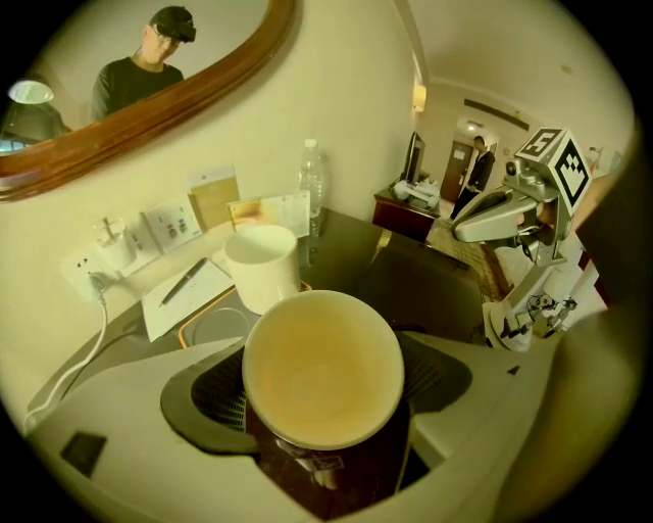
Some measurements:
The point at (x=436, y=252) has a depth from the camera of 367 mm.
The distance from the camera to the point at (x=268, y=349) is 86 mm.
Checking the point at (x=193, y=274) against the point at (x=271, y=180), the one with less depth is the point at (x=193, y=274).
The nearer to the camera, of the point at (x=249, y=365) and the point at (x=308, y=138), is the point at (x=249, y=365).
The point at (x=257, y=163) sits 315 mm from the camera.
